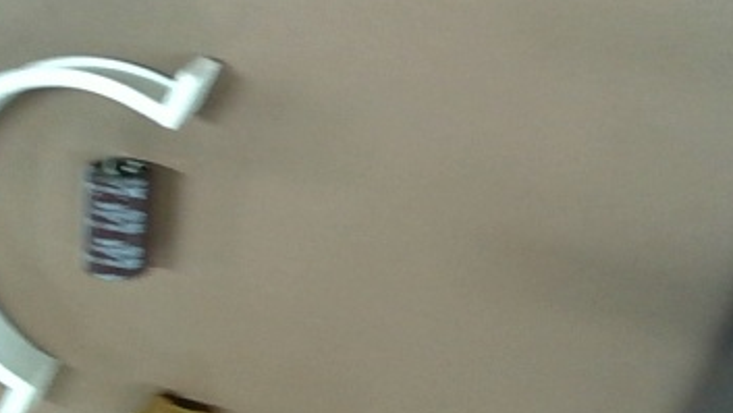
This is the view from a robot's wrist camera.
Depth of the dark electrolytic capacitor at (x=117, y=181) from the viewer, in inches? 12.9 in
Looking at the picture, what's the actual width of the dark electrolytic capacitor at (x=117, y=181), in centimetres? 2.6 cm
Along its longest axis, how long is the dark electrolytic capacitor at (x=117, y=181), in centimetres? 5.1 cm
